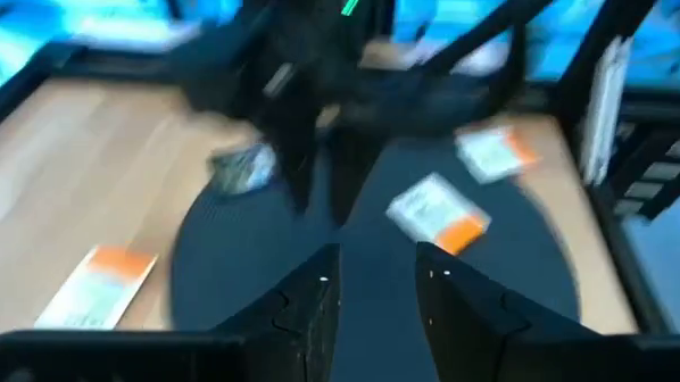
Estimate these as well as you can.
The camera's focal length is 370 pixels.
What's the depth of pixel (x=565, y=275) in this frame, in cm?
approximately 34.0 centimetres

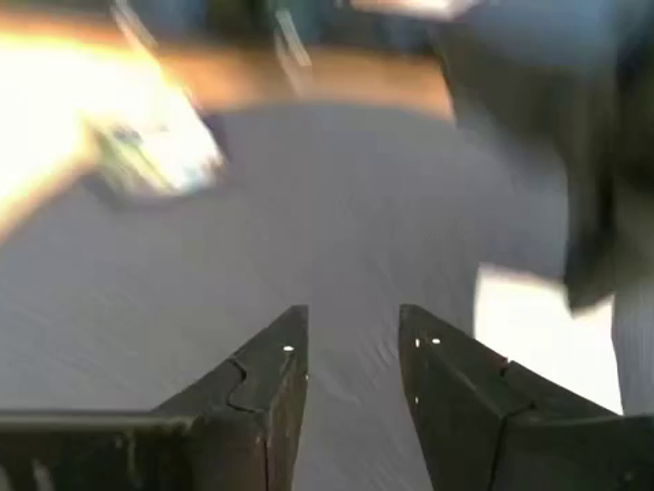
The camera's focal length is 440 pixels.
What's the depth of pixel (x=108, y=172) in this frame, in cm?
approximately 23.7 centimetres

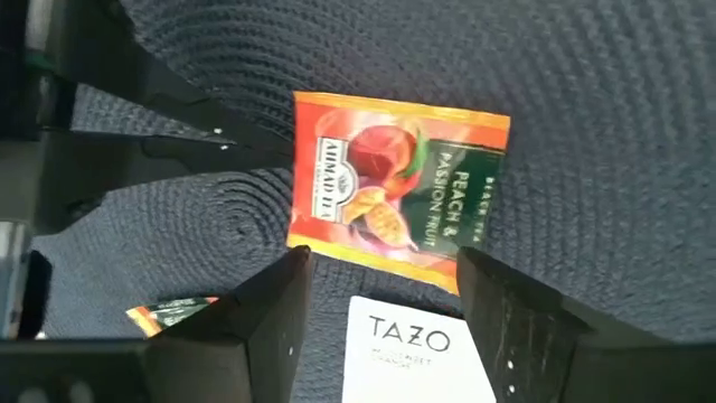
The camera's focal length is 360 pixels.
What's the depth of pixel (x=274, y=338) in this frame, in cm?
approximately 6.6 centimetres

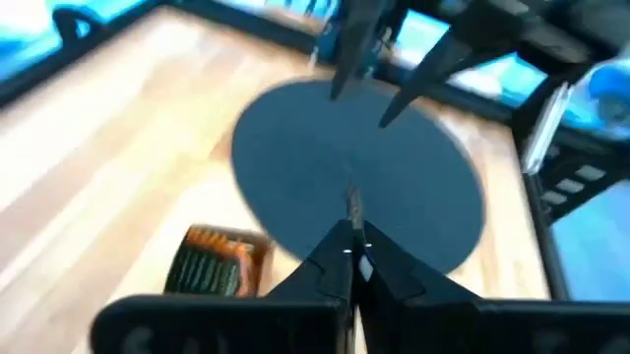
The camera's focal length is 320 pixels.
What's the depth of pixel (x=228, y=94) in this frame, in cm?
approximately 49.5 centimetres

